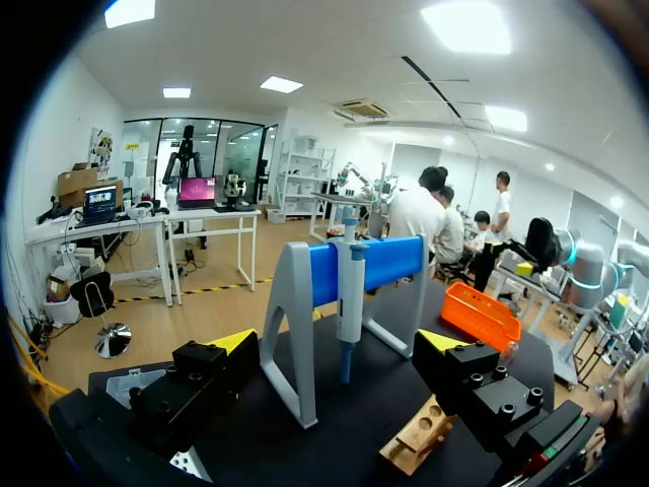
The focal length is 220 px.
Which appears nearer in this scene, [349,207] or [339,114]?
[339,114]

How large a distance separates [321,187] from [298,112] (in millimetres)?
1968

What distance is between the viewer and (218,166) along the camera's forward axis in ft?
15.090

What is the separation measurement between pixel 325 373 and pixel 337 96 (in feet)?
13.472

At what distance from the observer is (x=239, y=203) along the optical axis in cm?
180.4

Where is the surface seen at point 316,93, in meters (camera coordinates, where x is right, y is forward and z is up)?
(-0.328, 3.072, 2.873)

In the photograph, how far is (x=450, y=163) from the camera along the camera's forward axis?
471.3 centimetres

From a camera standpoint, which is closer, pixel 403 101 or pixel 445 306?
pixel 445 306

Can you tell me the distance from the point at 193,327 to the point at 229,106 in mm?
4989

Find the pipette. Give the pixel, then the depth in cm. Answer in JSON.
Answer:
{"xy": [350, 294], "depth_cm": 23.7}

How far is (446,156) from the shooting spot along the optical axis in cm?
475.3

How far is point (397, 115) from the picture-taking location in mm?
3513

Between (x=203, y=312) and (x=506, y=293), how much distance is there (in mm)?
3236

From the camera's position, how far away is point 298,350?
225 millimetres

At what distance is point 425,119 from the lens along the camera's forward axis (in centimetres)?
327.6

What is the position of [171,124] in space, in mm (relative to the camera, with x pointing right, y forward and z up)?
(-3907, 3309, 3109)

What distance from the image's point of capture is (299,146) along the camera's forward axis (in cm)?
429.6

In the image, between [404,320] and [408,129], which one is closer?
[404,320]
